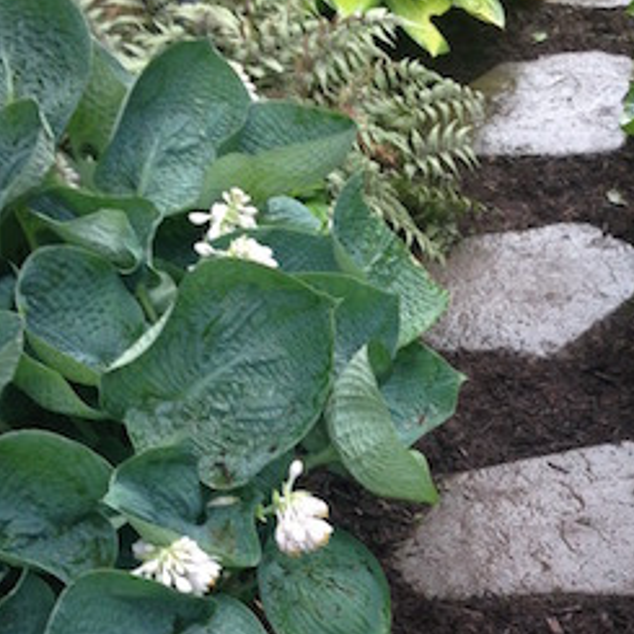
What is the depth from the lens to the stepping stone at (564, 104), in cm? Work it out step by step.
Edge pixels: (478, 83), (629, 83)
Real size parallel to the image plane: about 33.4 cm
Size in pixels = 629 - 478 = 151 px
Focal length: about 1520 px
Depth = focal length * real size / size in pixels = 1520 * 33.4 / 151 = 336.2 cm
